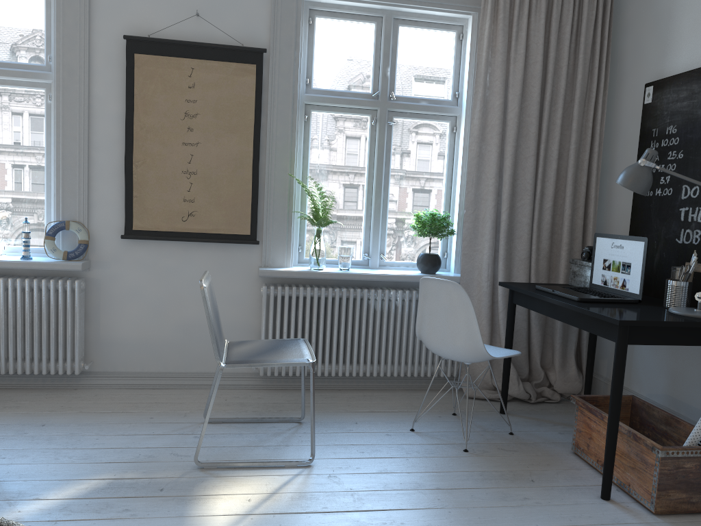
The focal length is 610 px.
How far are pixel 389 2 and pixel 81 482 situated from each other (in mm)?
3022

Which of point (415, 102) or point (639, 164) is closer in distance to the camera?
point (639, 164)

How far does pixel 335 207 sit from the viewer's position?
3.85 meters

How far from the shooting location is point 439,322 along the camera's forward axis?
2.97 metres

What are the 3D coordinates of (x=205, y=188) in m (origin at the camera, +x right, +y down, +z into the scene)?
(-0.85, -0.50, 3.55)

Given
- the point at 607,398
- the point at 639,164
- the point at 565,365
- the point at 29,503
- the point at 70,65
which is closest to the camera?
the point at 29,503

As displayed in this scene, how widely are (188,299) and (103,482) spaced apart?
1.41 meters

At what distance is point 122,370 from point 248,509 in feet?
5.61

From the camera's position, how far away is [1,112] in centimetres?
347

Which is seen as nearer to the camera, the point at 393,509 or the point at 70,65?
the point at 393,509

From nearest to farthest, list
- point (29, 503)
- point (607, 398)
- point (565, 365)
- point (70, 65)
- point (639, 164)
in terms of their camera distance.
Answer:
point (29, 503), point (639, 164), point (607, 398), point (70, 65), point (565, 365)

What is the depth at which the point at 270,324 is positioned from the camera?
11.8 ft

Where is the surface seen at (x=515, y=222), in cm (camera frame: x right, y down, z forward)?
(100, -31, 368)

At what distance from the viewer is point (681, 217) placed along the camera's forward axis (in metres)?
3.06

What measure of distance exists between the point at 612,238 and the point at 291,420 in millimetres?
1896

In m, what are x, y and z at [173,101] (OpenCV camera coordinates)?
(-1.01, -0.98, 3.46)

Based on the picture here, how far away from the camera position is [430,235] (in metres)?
3.67

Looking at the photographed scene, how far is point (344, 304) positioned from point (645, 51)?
2.27m

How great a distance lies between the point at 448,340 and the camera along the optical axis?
2.95m

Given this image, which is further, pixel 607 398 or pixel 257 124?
pixel 257 124

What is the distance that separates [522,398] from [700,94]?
75.4 inches

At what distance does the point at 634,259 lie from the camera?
290cm

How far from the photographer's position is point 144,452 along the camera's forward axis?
8.90 feet
